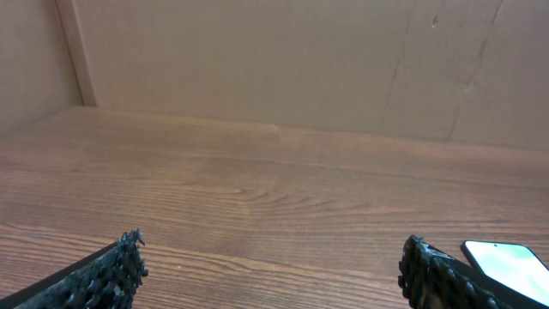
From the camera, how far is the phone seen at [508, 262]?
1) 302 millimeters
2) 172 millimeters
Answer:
1) 302 millimeters
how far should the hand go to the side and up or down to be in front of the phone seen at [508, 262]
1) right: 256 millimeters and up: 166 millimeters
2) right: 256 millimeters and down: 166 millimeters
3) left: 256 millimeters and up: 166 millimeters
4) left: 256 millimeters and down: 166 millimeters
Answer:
2) right: 256 millimeters and down: 166 millimeters
